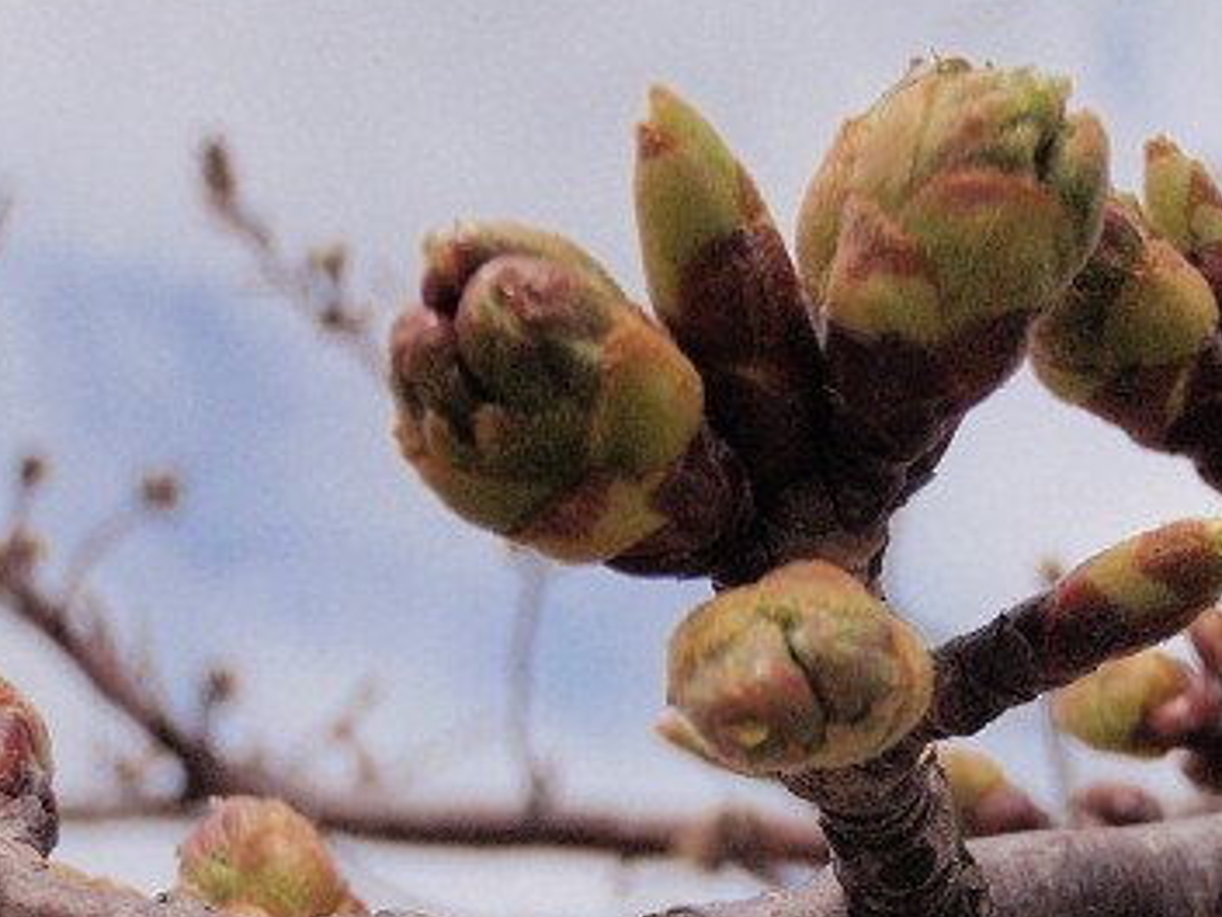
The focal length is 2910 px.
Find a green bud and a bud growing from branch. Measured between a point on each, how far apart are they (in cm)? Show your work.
Green bud: at (727, 290), depth ≈ 6.6 cm
Bud growing from branch: at (942, 251), depth ≈ 6.4 cm
Gap across the image ≈ 0.5 cm
Depth gap = 6.6 - 6.4 = 0.2 cm
Distance = √(gap across the image² + depth gap²) = √(0.5² + 0.2²) = 0.5 cm
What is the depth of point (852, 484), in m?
0.070
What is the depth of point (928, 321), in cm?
6.5
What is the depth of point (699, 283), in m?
0.066
